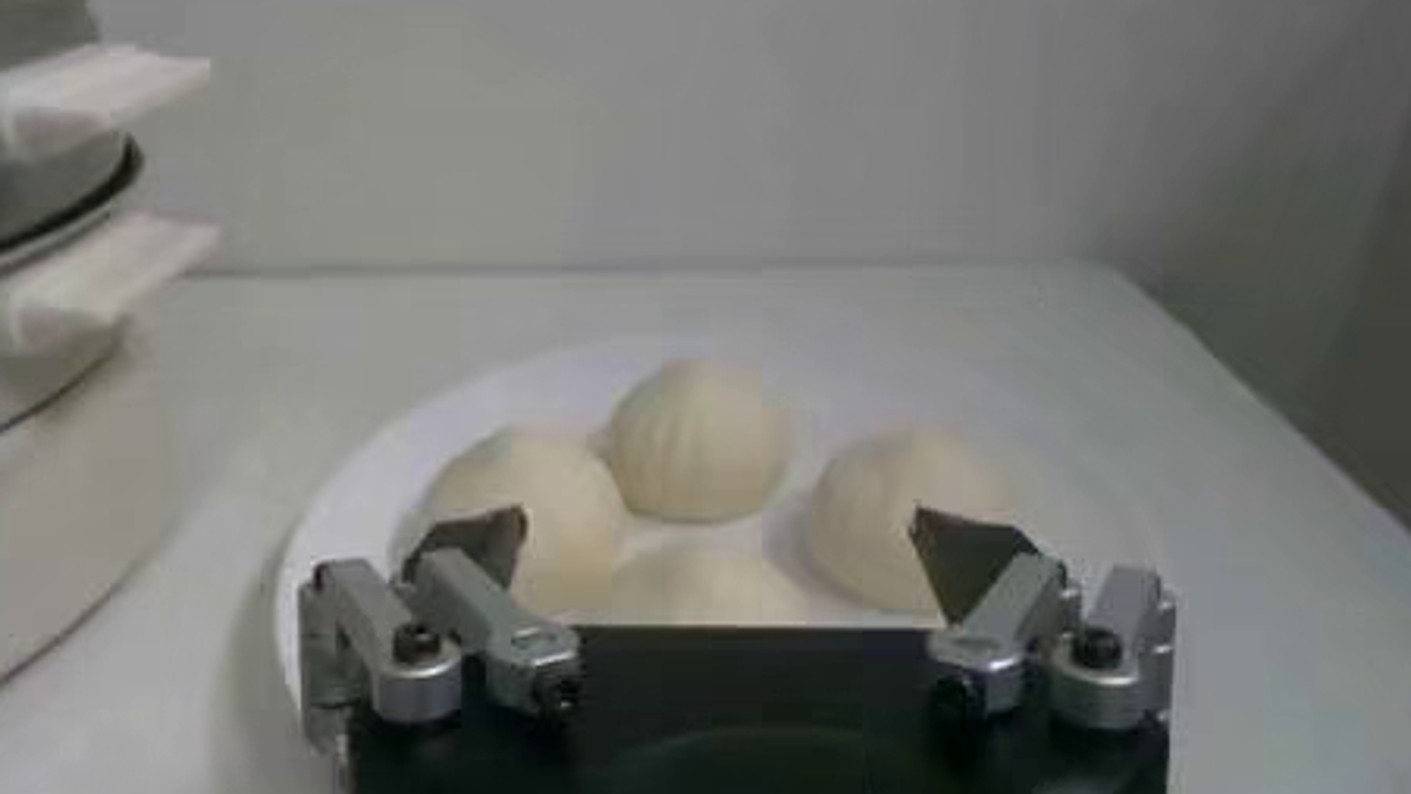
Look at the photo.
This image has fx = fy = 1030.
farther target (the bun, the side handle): The bun
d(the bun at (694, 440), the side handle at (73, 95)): 24.0 cm
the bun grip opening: 7.5 cm
